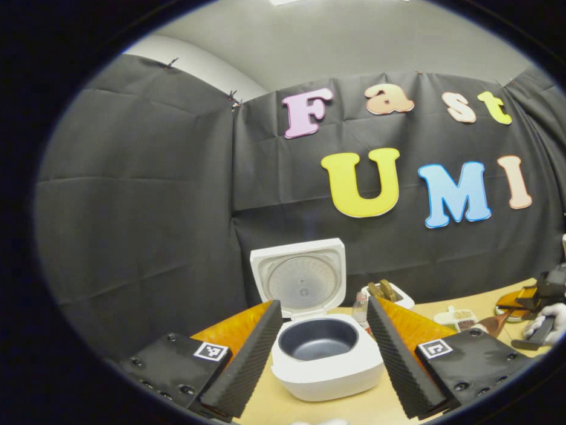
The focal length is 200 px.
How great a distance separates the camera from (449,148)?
63.3 cm

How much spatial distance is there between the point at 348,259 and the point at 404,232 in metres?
0.31

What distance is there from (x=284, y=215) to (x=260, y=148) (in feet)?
1.64

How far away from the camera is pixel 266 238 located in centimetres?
104.9

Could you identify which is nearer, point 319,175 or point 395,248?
point 395,248

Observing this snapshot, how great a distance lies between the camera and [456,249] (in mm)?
619

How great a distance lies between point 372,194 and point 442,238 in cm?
42.9

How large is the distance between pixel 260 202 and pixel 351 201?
49.5 cm

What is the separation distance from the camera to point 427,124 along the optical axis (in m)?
0.68

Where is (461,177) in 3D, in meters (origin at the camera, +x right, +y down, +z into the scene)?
(0.821, -0.200, 0.604)

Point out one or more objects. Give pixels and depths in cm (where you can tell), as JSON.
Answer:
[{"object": "small bottle", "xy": [360, 307], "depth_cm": 53.0}, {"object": "white rice cooker", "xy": [328, 365]}]

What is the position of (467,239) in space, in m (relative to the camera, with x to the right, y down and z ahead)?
(0.853, 0.144, 0.593)

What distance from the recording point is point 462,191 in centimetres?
60.2

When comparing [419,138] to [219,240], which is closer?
[419,138]

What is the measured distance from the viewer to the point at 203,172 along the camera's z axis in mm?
999

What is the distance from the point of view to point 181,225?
83.0cm

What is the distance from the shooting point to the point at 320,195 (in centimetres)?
93.2

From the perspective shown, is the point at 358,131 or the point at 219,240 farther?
the point at 219,240
